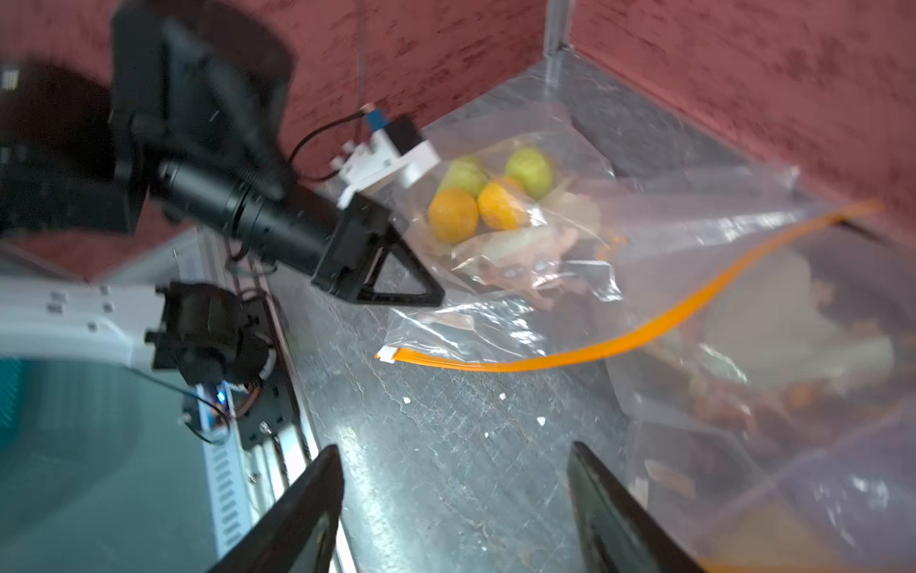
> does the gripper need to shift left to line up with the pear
Nope.
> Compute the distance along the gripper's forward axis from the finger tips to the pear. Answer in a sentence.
Only counting the approach direction, the pear is forward of the fingertip plane by 42.1 centimetres.
